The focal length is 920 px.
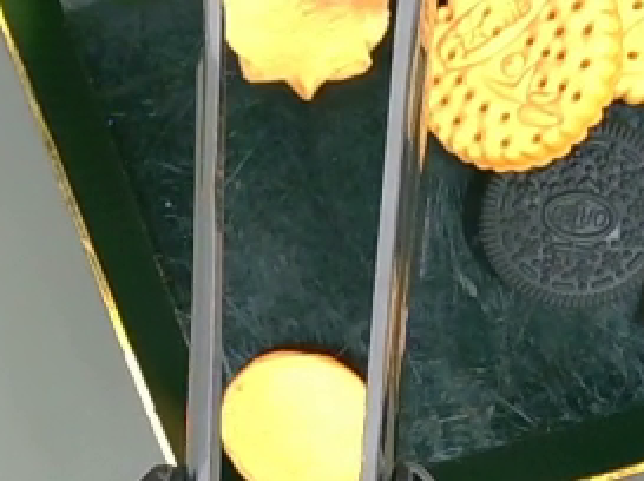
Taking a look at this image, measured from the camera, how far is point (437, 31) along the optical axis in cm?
22.8

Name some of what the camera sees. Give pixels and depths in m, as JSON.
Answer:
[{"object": "black sandwich cookie", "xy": [579, 227], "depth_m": 0.224}, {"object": "plain orange disc", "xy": [291, 427], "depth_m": 0.242}]

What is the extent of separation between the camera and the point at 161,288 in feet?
0.826

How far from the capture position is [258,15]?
0.740 ft

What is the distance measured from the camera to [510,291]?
241 millimetres

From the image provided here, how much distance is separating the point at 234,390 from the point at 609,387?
0.098 metres

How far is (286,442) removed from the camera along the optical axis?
24.2cm

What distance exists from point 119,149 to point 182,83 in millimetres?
25

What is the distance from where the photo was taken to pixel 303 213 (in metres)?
0.247

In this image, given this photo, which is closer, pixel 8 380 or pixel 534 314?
pixel 534 314

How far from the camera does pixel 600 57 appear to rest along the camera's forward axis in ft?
0.673

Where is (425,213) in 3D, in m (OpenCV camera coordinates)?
(0.026, -0.006, 0.242)

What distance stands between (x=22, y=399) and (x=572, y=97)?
17.2 cm

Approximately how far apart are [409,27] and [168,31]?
0.406 ft

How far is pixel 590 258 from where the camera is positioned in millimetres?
224

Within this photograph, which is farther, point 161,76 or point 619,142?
point 161,76

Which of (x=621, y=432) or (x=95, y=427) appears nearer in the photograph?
(x=621, y=432)

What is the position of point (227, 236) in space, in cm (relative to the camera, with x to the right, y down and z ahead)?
(-2.6, -0.1, 25.0)
